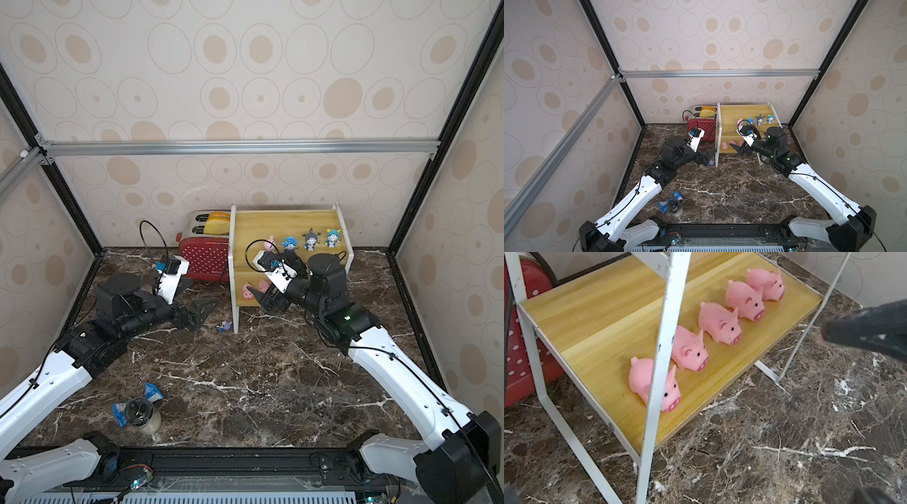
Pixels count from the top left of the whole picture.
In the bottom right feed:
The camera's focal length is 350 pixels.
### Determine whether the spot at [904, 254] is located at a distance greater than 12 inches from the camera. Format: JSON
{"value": true}

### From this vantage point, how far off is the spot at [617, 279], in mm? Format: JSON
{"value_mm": 380}

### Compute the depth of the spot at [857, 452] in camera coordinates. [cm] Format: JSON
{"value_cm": 51.1}

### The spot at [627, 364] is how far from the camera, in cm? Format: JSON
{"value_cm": 31.9}

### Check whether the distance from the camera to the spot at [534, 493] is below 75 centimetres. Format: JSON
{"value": true}

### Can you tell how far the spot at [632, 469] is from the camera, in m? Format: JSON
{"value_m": 0.440}

